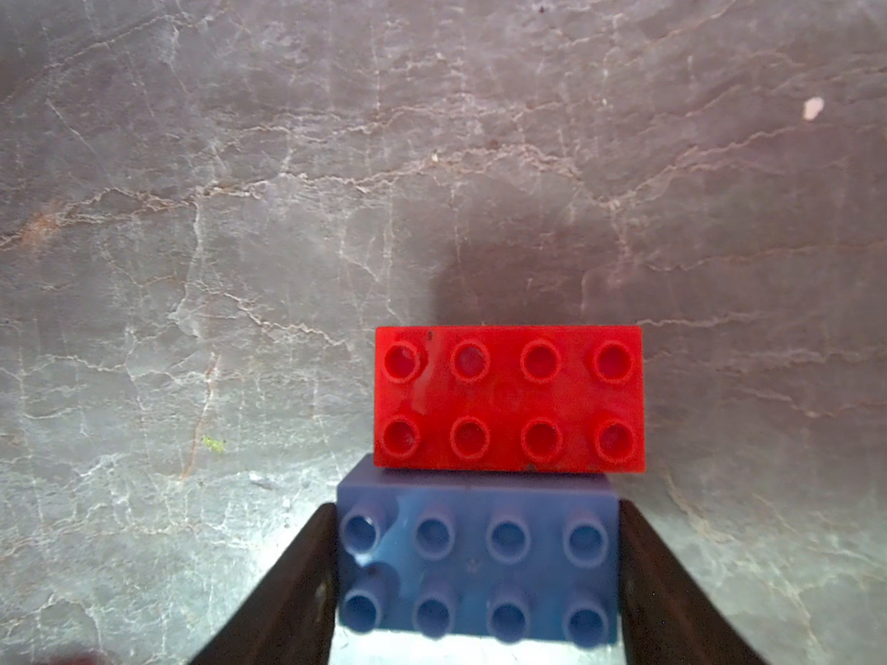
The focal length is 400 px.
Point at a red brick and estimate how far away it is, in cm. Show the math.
Pixel: (508, 397)
Opposite edges: (375, 399), (643, 399)
Size in the image = 643 - 375 = 268 px
Real size ≈ 6.3 cm
Distance = focal length · real size / size in the image = 400 · 6.3 / 268 = 9.4 cm
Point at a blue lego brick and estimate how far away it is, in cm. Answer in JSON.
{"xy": [477, 563], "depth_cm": 8.5}
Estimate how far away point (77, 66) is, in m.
0.148
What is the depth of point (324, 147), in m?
0.139
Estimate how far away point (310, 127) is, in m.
0.140
